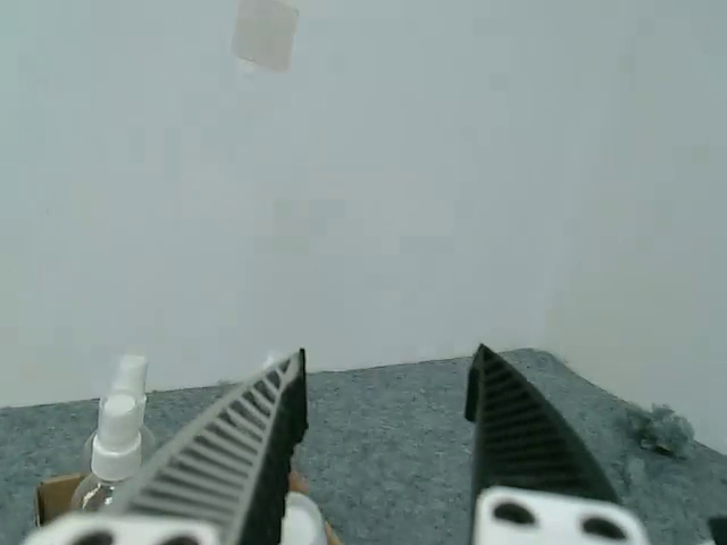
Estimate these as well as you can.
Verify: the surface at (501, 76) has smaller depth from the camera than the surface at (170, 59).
No.
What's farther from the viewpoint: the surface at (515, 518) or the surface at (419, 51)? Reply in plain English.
The surface at (419, 51), by depth.
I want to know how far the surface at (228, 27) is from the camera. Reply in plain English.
Estimated at 50.3 centimeters.
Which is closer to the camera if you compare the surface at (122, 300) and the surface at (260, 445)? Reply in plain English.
The surface at (260, 445), it seems.
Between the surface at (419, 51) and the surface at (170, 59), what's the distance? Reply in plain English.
About 27.8 centimeters apart.
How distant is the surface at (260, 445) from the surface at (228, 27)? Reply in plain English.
About 50.7 centimeters, straight-line.
